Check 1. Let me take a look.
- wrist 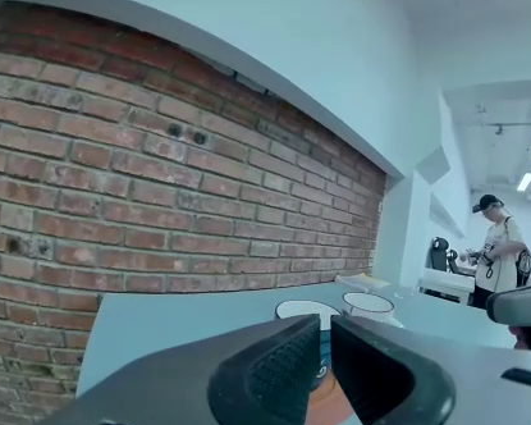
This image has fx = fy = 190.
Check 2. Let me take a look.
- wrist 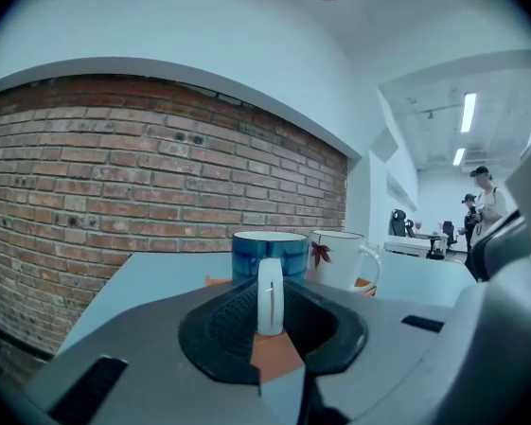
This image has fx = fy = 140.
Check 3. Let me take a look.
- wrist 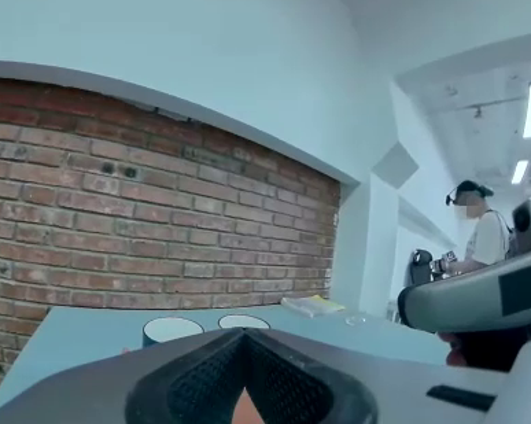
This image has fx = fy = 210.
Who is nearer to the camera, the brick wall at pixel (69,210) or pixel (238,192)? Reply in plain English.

Going with the brick wall at pixel (69,210).

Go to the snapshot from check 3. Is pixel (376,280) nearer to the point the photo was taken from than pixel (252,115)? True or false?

False

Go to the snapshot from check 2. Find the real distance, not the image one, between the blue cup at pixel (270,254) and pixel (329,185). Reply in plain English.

Around 916 mm, point to point.

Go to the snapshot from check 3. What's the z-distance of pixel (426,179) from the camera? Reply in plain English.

Roughly 1954 mm from the viewpoint.

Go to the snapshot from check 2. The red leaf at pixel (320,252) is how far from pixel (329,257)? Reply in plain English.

I get 13 mm.

